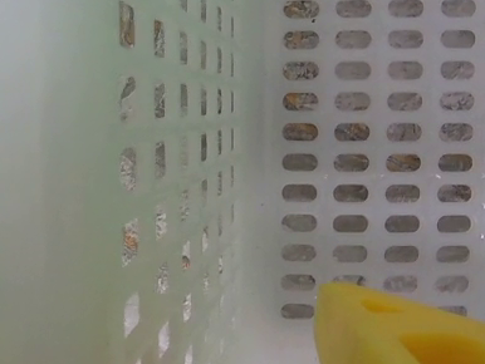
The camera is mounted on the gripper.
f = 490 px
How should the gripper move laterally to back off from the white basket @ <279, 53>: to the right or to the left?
left
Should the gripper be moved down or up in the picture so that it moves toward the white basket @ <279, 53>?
up
